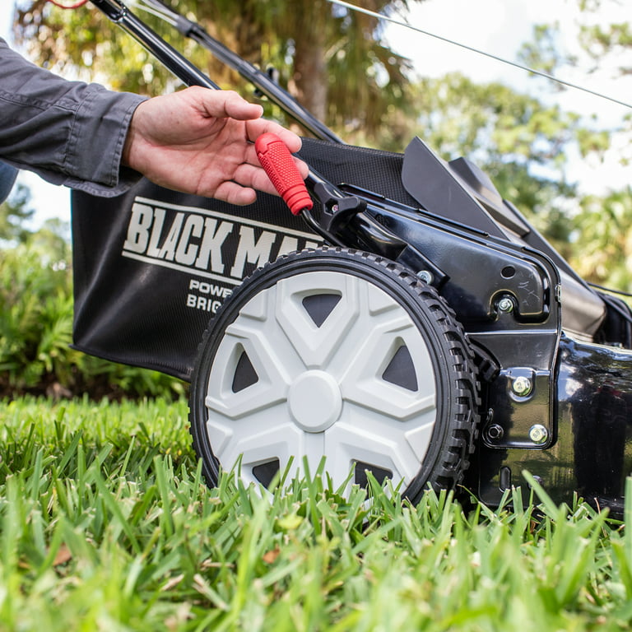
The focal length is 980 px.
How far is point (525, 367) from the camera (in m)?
0.89
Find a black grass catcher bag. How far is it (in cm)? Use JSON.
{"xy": [188, 257], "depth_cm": 113.1}
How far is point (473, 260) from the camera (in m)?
0.93
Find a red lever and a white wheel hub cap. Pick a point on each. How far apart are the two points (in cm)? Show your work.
Red lever: pixel (282, 172), depth ≈ 97.7 cm
White wheel hub cap: pixel (322, 381), depth ≈ 90.2 cm
Offset in the image plane ≈ 20.7 cm
Depth offset = 97.7 − 90.2 = 7.5 cm
Distance = √(offset in the image plane² + depth offset²) = √(20.7² + 7.5²) = 22.0 cm
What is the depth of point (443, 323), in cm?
86.3
